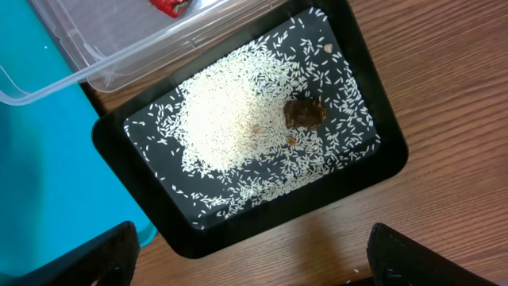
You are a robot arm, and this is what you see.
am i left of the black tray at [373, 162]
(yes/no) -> yes
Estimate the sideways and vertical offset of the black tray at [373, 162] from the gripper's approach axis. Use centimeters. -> 13.2cm right / 6.6cm down
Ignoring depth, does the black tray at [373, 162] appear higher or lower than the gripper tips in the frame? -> higher
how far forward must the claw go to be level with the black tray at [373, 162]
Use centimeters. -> 17.5cm
